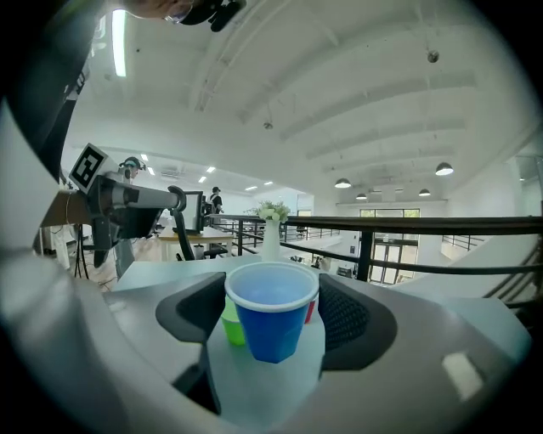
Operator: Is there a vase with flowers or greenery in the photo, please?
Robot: Yes, there is.
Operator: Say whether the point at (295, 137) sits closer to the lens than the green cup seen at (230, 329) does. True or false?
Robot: False.
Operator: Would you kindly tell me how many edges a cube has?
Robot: A cube has twelve edges.
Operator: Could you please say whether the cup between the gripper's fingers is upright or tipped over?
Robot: The cup is upright, with its opening facing up.
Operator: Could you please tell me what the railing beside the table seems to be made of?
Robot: The railing seems to be made of dark painted metal.
